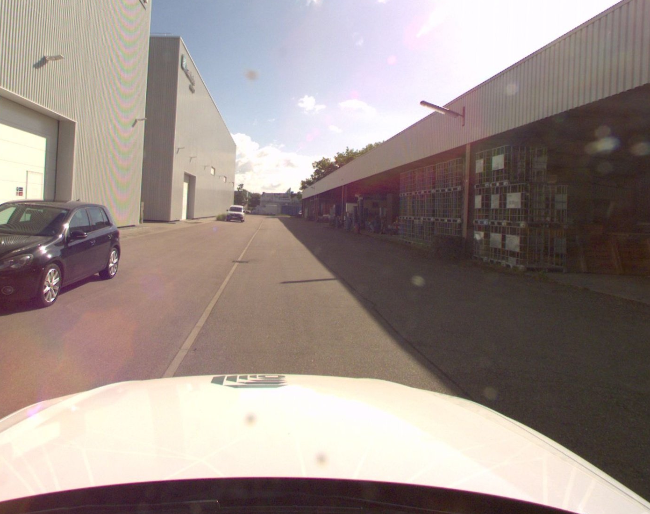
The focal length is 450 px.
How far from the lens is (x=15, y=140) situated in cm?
1277

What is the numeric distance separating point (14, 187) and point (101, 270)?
24.8ft

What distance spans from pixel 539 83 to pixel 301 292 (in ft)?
27.8

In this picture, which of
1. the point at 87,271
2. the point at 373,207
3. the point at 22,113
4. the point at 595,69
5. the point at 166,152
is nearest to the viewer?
the point at 87,271

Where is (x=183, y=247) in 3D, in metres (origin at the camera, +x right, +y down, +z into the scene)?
(-5.24, -0.33, 15.97)

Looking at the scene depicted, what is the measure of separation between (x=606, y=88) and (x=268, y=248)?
11.8 m

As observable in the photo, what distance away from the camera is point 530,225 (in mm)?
14107

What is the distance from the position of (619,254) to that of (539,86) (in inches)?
193

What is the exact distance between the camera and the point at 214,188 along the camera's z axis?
59.3 metres

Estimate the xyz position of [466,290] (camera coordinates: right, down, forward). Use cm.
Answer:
(264, 59, 968)

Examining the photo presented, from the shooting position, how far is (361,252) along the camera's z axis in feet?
56.8

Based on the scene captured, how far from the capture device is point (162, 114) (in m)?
32.6

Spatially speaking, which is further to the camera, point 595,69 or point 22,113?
point 22,113

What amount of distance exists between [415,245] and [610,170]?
602 inches

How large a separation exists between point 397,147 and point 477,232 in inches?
409

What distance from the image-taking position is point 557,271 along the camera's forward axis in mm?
13618

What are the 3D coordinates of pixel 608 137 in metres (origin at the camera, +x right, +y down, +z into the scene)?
(11.57, -5.07, 21.09)

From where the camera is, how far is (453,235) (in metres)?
16.9

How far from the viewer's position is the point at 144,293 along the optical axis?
743 centimetres

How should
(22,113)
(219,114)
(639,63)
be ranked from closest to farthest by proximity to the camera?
(639,63) < (22,113) < (219,114)

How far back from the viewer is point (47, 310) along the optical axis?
5691 millimetres

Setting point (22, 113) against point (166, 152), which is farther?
point (166, 152)

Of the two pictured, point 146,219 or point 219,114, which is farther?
point 219,114
